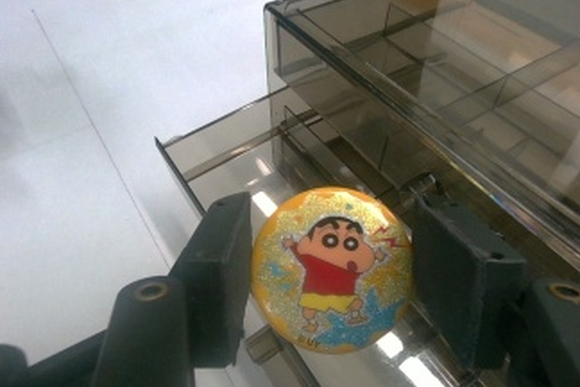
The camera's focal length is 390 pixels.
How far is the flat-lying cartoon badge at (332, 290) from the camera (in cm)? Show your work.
True span ≈ 3.6 cm
Opposite edges: (332, 189), (332, 352)
Span in the image = 352 - 189 = 163 px
Depth = focal length × true span / span in the image = 390 × 3.6 / 163 = 8.6 cm
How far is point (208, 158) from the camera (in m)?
0.192
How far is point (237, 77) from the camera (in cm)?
30.6
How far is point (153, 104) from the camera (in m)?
0.285
